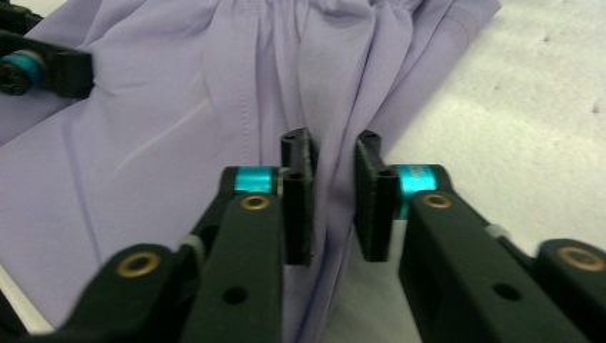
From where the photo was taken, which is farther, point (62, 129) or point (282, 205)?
point (62, 129)

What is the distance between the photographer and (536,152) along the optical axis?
9.9cm

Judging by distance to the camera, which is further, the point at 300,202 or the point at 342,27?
the point at 342,27

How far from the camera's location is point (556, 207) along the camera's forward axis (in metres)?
0.090

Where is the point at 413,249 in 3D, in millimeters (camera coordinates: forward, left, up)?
(70, -25, -17)

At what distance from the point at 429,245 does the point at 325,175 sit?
1.57 inches

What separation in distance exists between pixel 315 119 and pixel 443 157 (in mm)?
46

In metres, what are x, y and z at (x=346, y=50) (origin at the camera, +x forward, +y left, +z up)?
(0.107, -0.016, 0.042)

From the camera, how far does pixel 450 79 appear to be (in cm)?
11.4

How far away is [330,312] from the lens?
0.286 ft

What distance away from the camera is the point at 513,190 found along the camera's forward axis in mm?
96

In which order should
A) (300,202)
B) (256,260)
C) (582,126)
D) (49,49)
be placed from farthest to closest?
(49,49), (582,126), (300,202), (256,260)

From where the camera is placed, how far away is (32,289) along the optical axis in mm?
123

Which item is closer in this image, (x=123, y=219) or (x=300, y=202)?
(x=300, y=202)

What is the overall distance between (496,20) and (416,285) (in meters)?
0.116

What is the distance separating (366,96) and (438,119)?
0.100 feet

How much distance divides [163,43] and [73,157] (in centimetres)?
6.7

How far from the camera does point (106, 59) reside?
0.148 meters

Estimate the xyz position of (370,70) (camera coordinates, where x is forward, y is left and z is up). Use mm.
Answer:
(105, -23, 34)

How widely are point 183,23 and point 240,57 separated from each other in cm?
4.3

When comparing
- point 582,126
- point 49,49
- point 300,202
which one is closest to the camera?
point 300,202

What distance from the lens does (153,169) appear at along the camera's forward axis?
0.401ft

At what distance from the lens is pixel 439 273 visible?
58 mm
